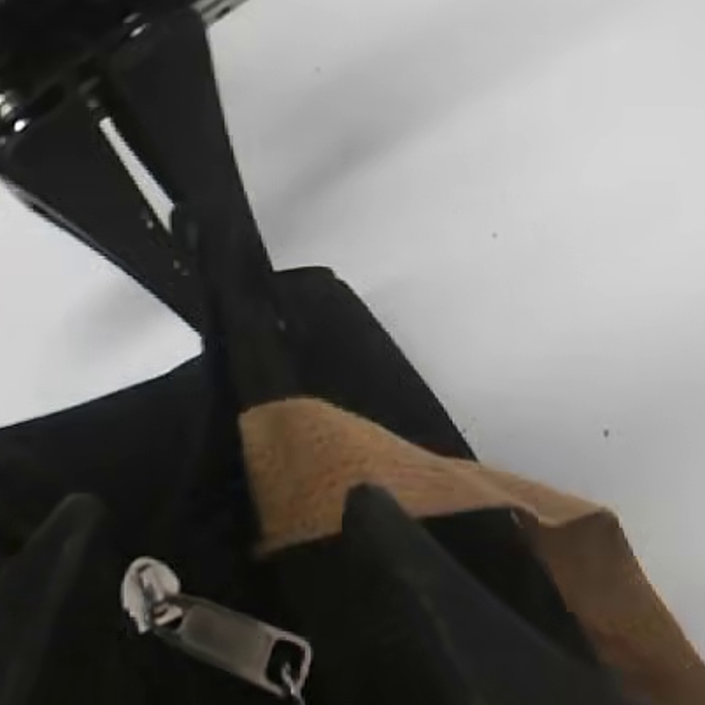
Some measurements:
Aiming the end effector at the zipper located at (267, 656) requires, in the camera image, a move down.
The arm's lateral step to align the jaws with the zipper located at (267, 656) is 0.006 m right.
